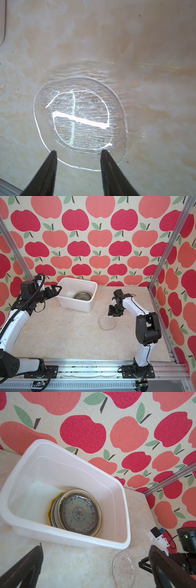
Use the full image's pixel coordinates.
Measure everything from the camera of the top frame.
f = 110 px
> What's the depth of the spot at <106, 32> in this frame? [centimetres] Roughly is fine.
13 centimetres
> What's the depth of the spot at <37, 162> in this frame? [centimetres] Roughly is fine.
24 centimetres
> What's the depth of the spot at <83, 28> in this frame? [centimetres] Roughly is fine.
13 centimetres
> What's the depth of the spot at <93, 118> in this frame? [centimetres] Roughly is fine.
17 centimetres
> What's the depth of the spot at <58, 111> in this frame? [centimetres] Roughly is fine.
18 centimetres
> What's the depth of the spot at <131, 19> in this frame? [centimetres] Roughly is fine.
12 centimetres
